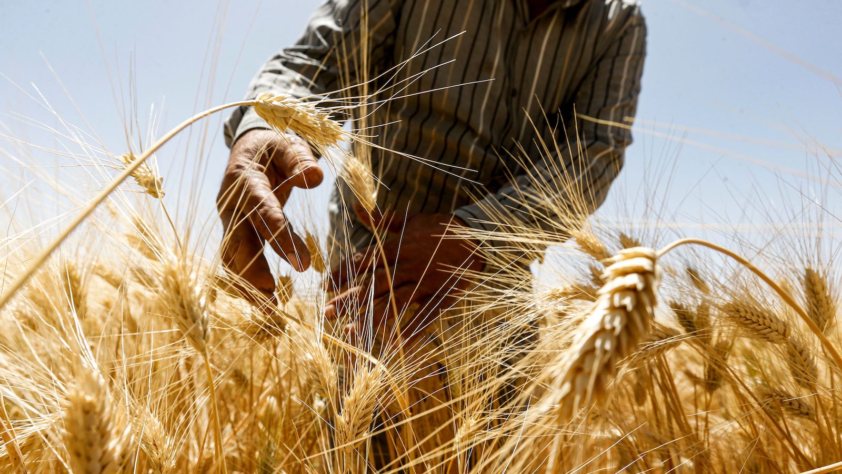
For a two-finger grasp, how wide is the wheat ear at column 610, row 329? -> 0.8 inches
